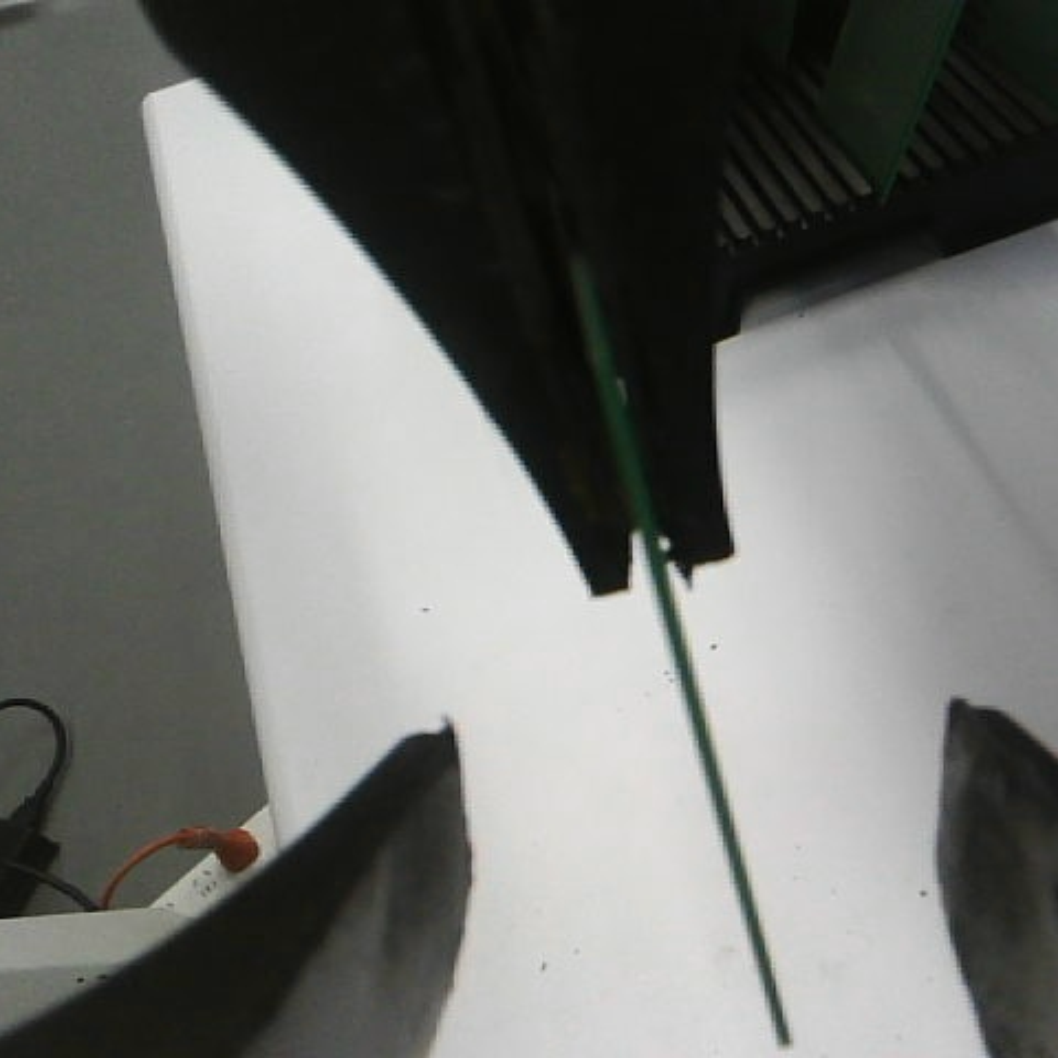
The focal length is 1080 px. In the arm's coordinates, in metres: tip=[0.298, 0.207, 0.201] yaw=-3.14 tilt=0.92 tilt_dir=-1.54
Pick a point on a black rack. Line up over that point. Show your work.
Black rack: at (992, 166)
Going straight down, the gripper lands at: (737, 1033)
Offset right in the picture ≈ 0.102 m
Offset up in the picture ≈ 0.278 m
Picture right, in the arm's axes = (cos(yaw), sin(yaw)) = (cos(-3.14), sin(-3.14)) = (-1.000, -0.002)
Picture up, in the arm's axes = (-sin(yaw), cos(yaw)) = (0.002, -1.000)
Move = offset right × picture right + offset up × picture up = 0.102 × (-1.000, -0.002) + 0.278 × (0.002, -1.000) = (-0.101, -0.278) m
Goal = tip + move = (0.298, 0.207) + (-0.101, -0.278) = (0.197, -0.071) m
Length of the move = √((-0.101)² + (-0.278)²) = 0.296 m
Lined up already (within 0.02 m)? 0.296 ≥ 0.02, so no
